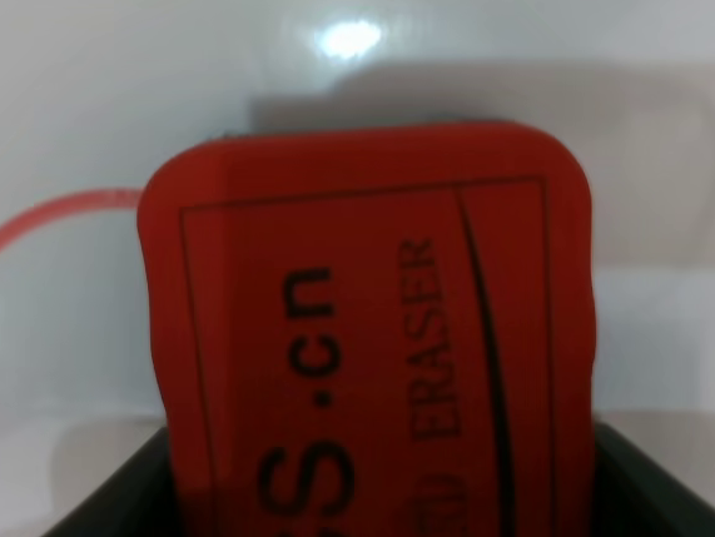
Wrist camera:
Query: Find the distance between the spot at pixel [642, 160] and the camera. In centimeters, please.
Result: Roughly 10.3 cm.
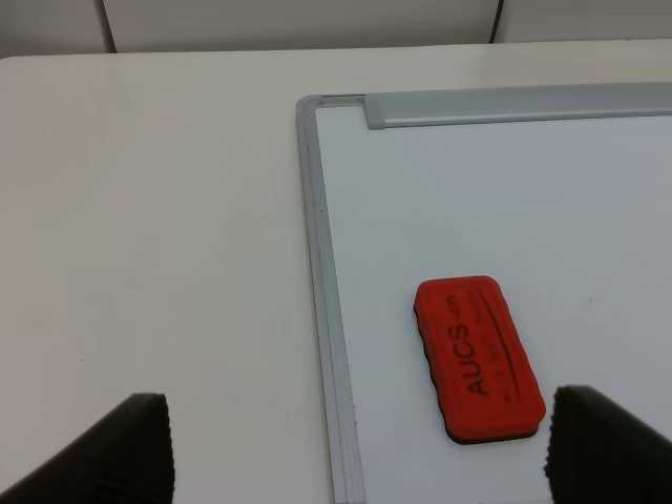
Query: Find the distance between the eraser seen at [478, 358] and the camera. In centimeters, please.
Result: Roughly 39.8 cm.
